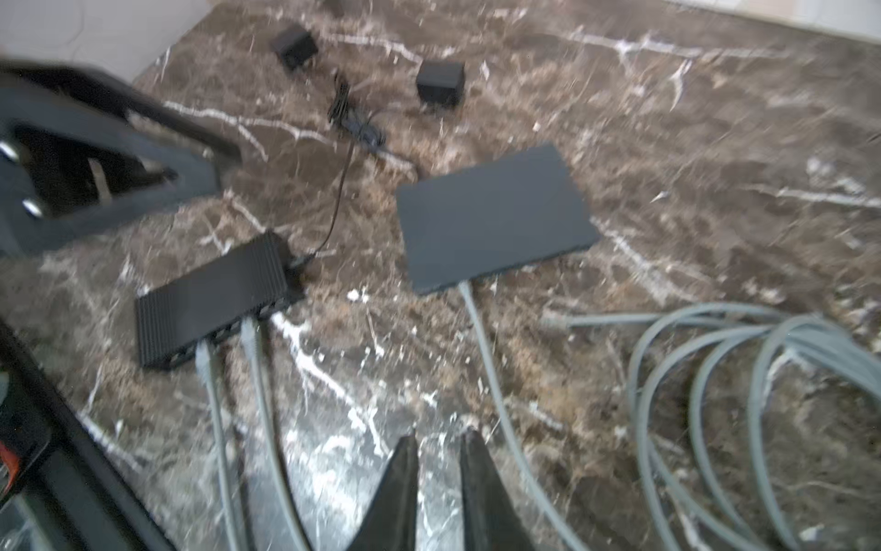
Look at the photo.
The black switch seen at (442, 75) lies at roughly 341 mm from the camera.
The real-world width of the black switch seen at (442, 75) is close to 54 mm.
